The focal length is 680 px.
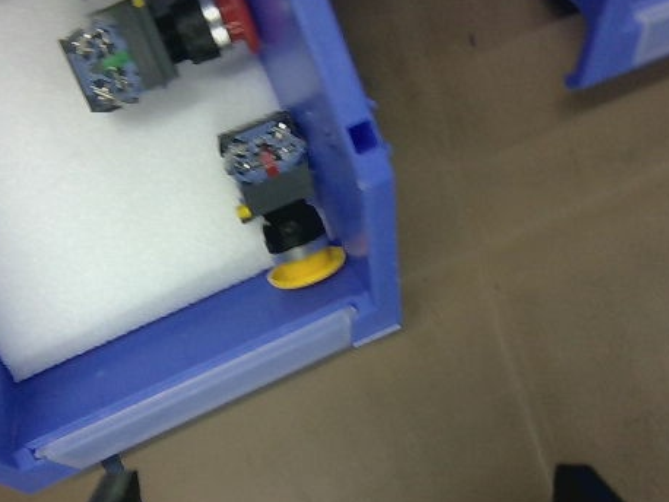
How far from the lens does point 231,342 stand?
11.91 inches

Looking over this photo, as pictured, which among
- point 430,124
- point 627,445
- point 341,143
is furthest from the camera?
point 627,445

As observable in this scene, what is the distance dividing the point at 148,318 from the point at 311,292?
0.086 meters

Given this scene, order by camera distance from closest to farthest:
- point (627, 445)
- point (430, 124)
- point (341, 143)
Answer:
1. point (341, 143)
2. point (430, 124)
3. point (627, 445)

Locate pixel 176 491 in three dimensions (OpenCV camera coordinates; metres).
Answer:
(-0.091, 0.137, 0.384)

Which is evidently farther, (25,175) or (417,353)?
(417,353)

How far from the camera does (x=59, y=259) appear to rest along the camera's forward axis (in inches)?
12.58

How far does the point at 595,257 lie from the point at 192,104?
0.803ft

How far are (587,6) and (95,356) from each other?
28.1 centimetres

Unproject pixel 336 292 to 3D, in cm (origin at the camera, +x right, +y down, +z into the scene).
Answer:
(0.1, 1.9, 30.9)

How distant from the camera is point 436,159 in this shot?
0.368 meters

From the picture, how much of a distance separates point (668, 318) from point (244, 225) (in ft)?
0.868

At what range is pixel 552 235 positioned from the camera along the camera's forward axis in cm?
39.1

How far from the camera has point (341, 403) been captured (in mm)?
390

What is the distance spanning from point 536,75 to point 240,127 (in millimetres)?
167

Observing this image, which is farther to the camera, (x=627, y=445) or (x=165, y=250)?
(x=627, y=445)

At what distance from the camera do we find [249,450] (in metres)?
0.386

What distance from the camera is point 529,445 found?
0.420 m

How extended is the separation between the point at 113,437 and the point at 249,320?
3.17 inches

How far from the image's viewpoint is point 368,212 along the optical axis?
0.786ft

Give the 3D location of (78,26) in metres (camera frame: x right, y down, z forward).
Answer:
(-0.113, -0.099, 0.292)

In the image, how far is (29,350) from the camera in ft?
1.061

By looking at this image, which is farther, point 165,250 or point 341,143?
point 165,250
